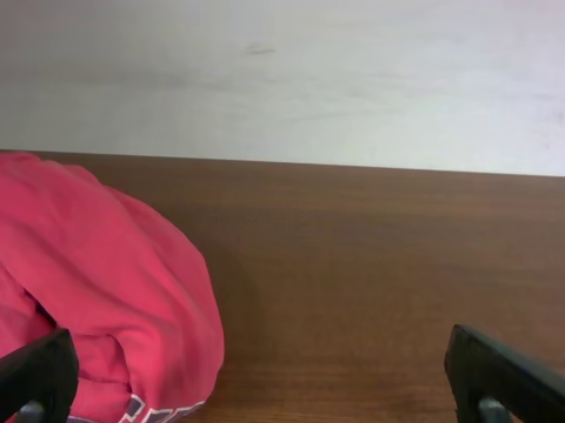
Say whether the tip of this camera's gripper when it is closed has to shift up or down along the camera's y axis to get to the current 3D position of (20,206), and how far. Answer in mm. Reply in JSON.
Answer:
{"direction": "up", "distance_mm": 37}

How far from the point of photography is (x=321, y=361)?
0.956 ft

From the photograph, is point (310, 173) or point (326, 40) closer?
point (326, 40)

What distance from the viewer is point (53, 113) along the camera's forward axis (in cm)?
58.8

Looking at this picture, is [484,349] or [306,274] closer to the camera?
[484,349]

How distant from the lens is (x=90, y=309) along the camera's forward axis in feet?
0.635

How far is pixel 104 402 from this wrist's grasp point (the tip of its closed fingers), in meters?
0.130

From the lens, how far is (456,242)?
0.444 metres

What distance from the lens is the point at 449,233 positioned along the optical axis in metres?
0.461

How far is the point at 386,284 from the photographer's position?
1.223 ft

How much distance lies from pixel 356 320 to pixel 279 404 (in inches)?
4.11

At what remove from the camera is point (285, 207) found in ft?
1.609

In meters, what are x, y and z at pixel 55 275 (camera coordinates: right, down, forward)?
(-0.124, 0.035, 0.202)

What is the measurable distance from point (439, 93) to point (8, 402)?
0.608 metres

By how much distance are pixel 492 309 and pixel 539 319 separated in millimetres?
39

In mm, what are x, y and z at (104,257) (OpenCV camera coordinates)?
(-106, 28, 222)

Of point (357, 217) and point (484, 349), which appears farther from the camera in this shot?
point (357, 217)

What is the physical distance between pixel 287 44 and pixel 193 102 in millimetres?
164

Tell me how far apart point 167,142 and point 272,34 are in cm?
23.4

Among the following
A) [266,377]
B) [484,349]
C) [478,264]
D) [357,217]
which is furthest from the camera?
[357,217]

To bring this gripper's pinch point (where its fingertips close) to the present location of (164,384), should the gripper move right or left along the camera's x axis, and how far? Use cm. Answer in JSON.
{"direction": "left", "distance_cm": 5.3}

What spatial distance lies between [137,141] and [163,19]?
192 mm

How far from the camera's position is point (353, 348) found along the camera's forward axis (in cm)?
30.4

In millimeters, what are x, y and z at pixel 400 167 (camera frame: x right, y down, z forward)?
(190, -71, 625)

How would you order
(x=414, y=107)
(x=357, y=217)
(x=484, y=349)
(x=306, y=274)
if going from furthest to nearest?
1. (x=414, y=107)
2. (x=357, y=217)
3. (x=306, y=274)
4. (x=484, y=349)

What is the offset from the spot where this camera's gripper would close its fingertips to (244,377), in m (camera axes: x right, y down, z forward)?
(-0.022, 0.086, 0.178)

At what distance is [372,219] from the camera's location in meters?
0.477
